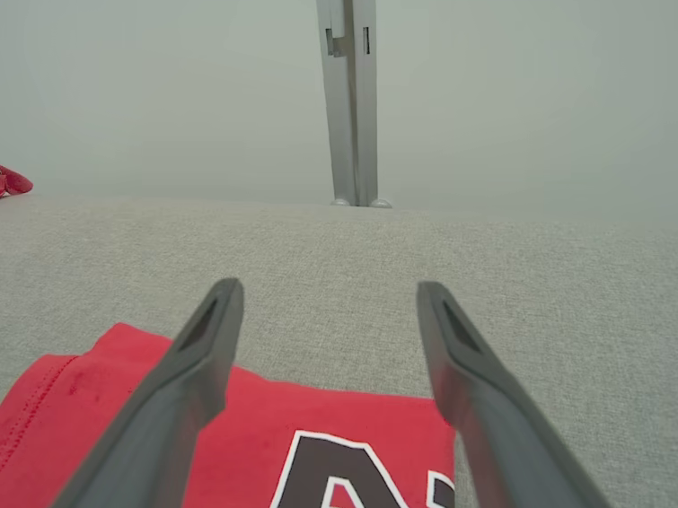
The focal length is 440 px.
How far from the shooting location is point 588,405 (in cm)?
22.5

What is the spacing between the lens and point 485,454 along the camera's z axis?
7.1 cm

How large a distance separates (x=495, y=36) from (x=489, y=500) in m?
0.648

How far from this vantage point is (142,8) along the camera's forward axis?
0.672m

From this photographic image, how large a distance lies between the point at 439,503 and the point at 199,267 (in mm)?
250

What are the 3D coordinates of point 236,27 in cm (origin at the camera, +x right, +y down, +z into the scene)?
(-15.5, -34.4, 65.8)

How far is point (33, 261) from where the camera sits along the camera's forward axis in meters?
0.380

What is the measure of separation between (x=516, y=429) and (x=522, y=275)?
0.272 meters

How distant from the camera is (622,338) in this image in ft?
0.862

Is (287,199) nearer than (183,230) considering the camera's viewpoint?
No

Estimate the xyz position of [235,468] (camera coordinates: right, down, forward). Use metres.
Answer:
(-0.042, 0.087, 0.177)

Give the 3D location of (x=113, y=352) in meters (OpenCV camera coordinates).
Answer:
(-0.127, 0.055, 0.241)

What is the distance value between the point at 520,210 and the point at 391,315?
0.504m

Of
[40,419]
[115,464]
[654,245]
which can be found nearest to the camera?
[115,464]

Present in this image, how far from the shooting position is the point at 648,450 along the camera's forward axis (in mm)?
204

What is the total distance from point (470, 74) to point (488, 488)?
0.649 m

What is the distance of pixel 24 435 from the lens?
0.192m

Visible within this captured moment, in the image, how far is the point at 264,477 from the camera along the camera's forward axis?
0.173 meters

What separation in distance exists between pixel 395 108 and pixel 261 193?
278 mm

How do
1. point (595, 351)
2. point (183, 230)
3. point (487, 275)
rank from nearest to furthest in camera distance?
point (595, 351) < point (487, 275) < point (183, 230)

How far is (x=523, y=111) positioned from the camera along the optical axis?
2.093 ft

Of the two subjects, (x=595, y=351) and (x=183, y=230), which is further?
(x=183, y=230)

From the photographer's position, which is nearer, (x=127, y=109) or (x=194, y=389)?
(x=194, y=389)
